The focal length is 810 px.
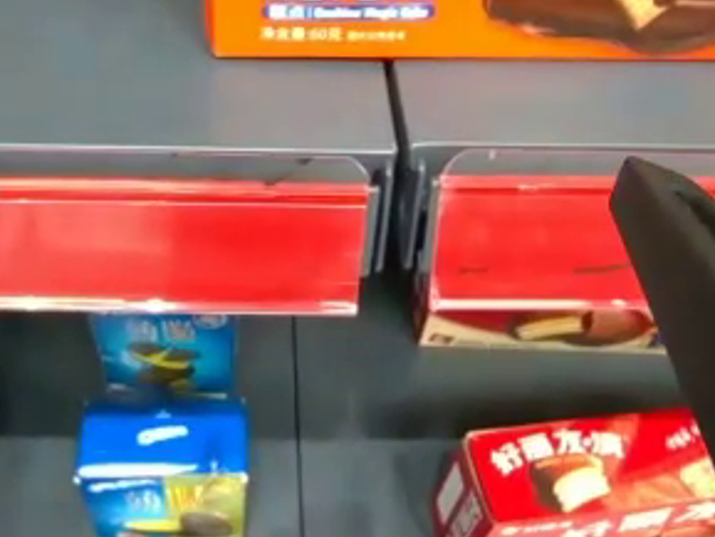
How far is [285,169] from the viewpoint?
0.738ft

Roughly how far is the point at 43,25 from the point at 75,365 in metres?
0.418

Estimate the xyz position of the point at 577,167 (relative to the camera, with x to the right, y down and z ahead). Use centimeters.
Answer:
(6.1, -2.9, 23.6)

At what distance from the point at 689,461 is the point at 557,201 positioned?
0.351m

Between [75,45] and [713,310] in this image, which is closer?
[713,310]

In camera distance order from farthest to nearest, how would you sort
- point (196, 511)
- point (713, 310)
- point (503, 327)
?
point (503, 327), point (196, 511), point (713, 310)

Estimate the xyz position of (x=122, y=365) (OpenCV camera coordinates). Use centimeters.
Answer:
(-17.0, 6.9, 57.4)

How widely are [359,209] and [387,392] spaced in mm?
437

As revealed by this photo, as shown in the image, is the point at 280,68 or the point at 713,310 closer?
the point at 713,310

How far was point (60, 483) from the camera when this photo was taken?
0.565 metres

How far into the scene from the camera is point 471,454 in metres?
0.519

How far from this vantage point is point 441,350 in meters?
0.672

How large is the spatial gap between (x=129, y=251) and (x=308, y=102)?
6.8 centimetres

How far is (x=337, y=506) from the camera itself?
599mm

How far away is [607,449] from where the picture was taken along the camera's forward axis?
0.524 metres

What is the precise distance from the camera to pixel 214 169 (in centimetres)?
22.3

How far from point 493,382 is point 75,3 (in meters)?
0.488

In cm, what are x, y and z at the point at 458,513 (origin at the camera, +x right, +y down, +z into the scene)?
(6.3, 15.7, 54.9)

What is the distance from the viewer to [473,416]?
2.120 ft

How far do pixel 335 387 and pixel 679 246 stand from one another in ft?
1.789

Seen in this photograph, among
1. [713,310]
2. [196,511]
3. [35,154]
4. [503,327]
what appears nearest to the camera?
[713,310]

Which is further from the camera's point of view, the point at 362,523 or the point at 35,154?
the point at 362,523

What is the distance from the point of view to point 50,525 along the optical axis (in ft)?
1.801
